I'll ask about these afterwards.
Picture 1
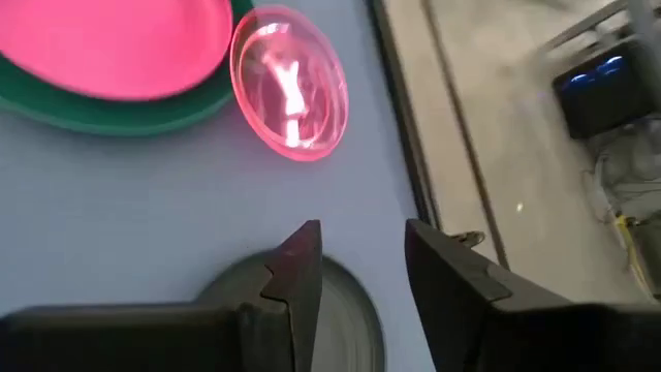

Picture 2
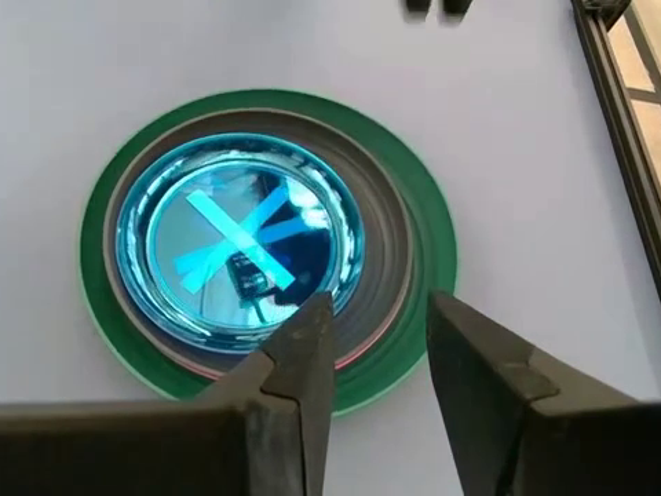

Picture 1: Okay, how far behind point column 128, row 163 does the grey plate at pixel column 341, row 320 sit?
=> 4.6cm.
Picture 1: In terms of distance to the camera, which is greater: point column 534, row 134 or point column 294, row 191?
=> Point column 534, row 134.
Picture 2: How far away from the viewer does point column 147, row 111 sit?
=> 38.3cm.
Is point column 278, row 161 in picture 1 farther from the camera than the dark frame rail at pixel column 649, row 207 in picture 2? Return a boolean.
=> False
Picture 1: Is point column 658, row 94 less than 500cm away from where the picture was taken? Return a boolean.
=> True
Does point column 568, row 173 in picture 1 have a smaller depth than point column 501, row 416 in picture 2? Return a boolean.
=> False
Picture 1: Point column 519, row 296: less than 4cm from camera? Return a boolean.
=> False
